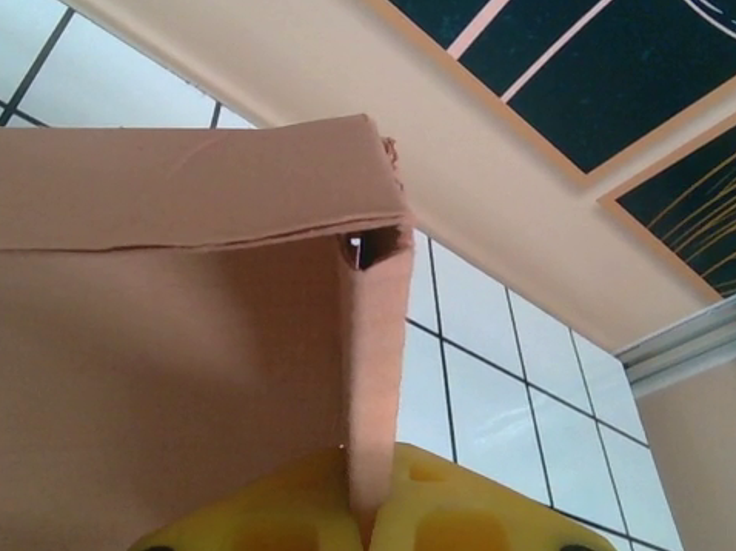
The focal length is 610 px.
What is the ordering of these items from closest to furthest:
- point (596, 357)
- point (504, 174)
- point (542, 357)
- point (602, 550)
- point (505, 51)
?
1. point (602, 550)
2. point (505, 51)
3. point (504, 174)
4. point (542, 357)
5. point (596, 357)

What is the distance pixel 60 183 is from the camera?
0.253ft

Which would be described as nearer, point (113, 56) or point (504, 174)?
point (113, 56)

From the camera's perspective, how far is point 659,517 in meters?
0.54

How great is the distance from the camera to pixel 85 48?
1.096ft

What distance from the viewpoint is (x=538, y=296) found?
60.3cm

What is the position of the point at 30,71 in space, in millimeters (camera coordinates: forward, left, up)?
(300, 172, 104)

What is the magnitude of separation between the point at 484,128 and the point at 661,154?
14.9 cm

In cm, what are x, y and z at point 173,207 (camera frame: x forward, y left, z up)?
(7.4, 2.4, 0.8)

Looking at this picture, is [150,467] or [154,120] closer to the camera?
[150,467]

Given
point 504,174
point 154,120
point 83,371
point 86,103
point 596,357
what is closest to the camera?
point 83,371

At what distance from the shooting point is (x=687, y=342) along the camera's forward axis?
656 mm

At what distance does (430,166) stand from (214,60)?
183 mm

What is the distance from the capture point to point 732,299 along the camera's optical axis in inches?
24.73

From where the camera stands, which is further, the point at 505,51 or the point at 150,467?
the point at 505,51

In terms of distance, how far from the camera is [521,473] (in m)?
0.42

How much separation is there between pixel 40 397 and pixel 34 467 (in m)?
0.02

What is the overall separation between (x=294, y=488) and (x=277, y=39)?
1.223ft

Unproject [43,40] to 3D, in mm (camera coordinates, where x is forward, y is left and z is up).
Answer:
(315, 174, 126)

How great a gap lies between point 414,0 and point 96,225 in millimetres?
362

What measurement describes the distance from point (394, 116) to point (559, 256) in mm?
224

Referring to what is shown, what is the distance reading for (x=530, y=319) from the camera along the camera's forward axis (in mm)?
555

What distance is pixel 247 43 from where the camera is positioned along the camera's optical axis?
0.40 m
